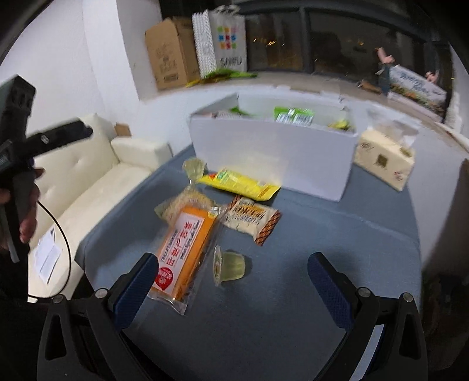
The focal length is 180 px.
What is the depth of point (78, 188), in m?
0.881
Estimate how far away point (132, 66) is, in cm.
62.1
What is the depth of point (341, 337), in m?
0.125
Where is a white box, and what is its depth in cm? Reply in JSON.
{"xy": [311, 159], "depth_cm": 23.8}
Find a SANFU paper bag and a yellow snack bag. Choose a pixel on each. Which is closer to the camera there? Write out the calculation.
SANFU paper bag: at (219, 50), depth ≈ 65.3 cm
Yellow snack bag: at (228, 180), depth ≈ 29.5 cm
Depths: 29.5 < 65.3
Closer: yellow snack bag
